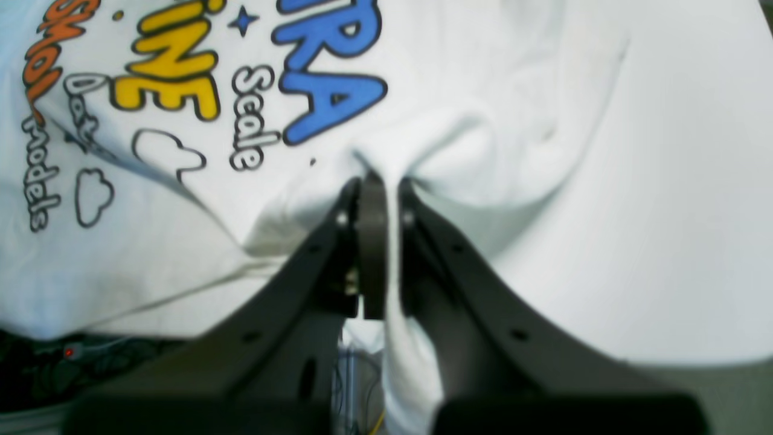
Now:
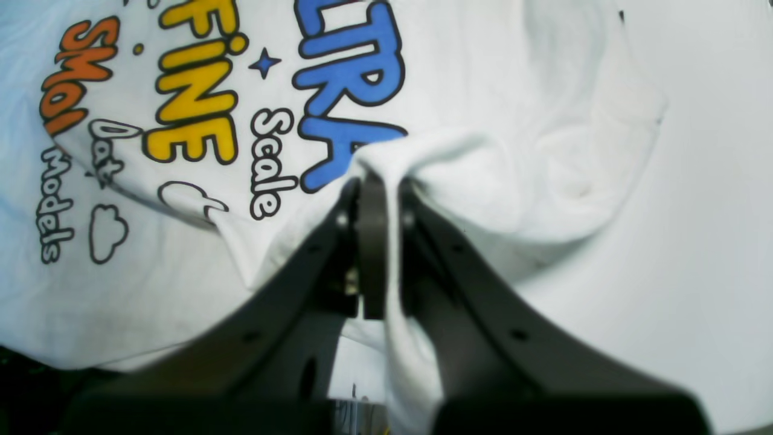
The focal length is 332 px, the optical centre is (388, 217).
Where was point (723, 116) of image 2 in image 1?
[688, 51]
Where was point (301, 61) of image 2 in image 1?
[279, 17]
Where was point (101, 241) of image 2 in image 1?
[87, 205]
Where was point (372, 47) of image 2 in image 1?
[348, 0]
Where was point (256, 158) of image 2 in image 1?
[238, 116]
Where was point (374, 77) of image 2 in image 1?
[352, 29]
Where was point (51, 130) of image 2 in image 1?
[31, 96]
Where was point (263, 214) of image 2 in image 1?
[245, 167]
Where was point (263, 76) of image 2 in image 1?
[242, 34]
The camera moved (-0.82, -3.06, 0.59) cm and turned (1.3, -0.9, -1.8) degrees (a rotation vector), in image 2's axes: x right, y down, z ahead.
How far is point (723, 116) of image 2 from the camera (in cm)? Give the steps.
Match in image 1: (688, 51)
Lens distortion: small
With the camera's turn undone = (688, 51) rotated by (-1.3, 0.9, 1.8) degrees = (699, 68)
Shift in y = 68 − 116 = -48 px
Pixels from centre = 68 − 217 = -149 px
Depth = (focal length × move down − pixels from centre × move ahead) ÷ shift = (332 × (-3.06) − (-149) × 0.59) ÷ (-48) = (-1015.92 − (-87.91)) ÷ (-48) = -928.01 ÷ (-48) = 19.3 cm
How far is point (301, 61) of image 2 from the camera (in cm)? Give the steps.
Match in image 1: (279, 17)
Lens distortion: small
With the camera's turn undone = (279, 17) rotated by (-1.3, 0.9, 1.8) degrees = (292, 25)
Shift in y = 25 − 61 = -36 px
Pixels from centre = 25 − 217 = -192 px
Depth = (focal length × move down − pixels from centre × move ahead) ÷ shift = (332 × (-3.06) − (-192) × 0.59) ÷ (-36) = (-1015.92 − (-113.28)) ÷ (-36) = -902.64 ÷ (-36) = 25.1 cm
